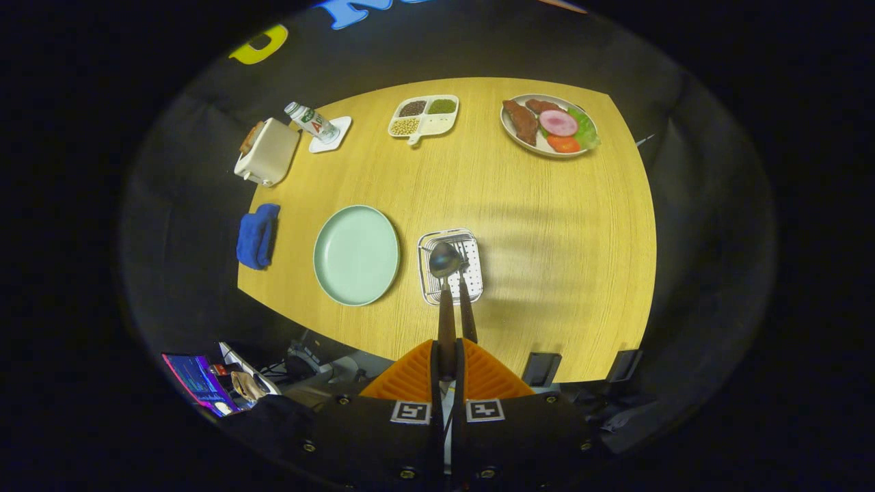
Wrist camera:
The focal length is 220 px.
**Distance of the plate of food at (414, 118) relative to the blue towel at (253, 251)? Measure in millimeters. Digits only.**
573

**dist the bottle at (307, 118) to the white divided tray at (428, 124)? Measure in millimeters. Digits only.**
313

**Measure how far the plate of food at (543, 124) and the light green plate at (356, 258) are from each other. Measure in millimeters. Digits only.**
485

